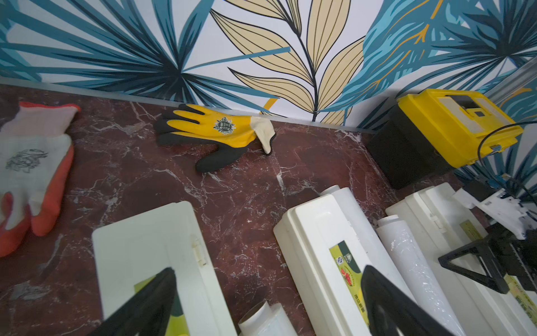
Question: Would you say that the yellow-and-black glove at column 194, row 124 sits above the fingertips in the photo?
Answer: Yes.

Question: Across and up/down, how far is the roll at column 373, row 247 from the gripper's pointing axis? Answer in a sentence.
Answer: It's 17.2 cm to the right and 15.9 cm down.

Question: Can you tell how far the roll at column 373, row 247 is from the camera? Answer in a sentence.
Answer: I'd say 30.5 cm.

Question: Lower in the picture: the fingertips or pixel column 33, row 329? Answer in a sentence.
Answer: Pixel column 33, row 329 is lower in the picture.

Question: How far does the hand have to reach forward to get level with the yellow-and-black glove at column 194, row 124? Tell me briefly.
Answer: 28.8 cm from the fingertips.

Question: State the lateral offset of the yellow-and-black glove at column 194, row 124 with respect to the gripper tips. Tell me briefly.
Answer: About 13.7 cm to the left.

